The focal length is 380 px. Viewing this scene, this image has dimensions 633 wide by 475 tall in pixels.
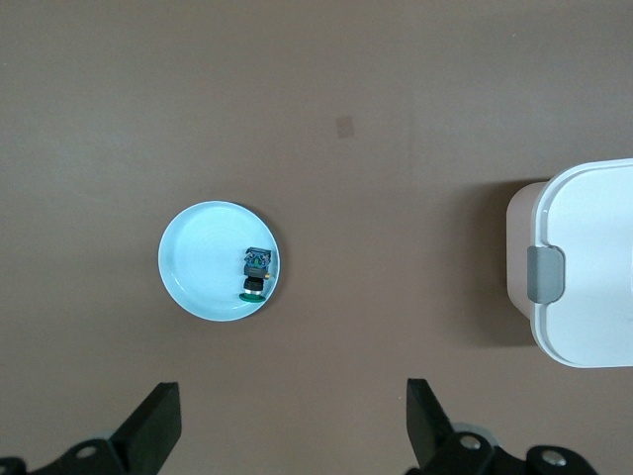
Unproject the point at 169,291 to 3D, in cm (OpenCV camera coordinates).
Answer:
(-23.1, 7.6, 58.8)

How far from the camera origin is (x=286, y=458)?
0.645 meters

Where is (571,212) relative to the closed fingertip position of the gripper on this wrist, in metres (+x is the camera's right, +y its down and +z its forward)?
(0.285, -0.095, 0.251)

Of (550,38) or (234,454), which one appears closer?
(550,38)

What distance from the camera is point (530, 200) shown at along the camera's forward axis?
1.488 ft

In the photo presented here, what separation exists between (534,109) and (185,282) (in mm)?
580

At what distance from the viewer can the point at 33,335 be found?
0.628 meters

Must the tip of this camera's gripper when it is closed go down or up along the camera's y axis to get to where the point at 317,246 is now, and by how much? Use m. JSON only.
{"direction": "up", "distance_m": 0.054}

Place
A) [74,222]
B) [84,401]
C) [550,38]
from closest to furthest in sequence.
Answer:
[550,38], [74,222], [84,401]

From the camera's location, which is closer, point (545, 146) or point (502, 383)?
point (545, 146)

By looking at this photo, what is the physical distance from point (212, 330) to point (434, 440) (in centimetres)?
54.8

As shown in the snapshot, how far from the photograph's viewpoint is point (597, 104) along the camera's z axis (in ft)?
1.770

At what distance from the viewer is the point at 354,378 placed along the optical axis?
61.8 centimetres

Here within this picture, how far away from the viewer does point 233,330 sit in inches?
24.13

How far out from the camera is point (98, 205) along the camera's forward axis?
59.0 cm

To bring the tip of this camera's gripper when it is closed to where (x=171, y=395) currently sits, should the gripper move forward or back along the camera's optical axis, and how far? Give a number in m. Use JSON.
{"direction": "back", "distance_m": 0.023}

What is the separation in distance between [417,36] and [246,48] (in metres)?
0.243

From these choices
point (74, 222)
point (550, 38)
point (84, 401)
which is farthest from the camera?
point (84, 401)

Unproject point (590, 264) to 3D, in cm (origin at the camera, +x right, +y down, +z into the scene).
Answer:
(30.3, 2.6, 42.4)

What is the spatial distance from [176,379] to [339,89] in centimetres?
52.6

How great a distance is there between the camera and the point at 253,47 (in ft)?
1.789

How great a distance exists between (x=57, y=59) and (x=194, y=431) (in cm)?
62.0

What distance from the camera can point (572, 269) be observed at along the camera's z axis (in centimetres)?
42.5

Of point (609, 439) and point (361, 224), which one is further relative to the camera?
point (609, 439)

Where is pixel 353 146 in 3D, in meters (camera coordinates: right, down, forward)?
(0.050, -0.139, 0.562)

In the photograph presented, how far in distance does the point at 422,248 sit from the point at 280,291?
229mm

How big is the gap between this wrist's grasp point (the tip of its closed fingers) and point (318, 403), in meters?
0.505
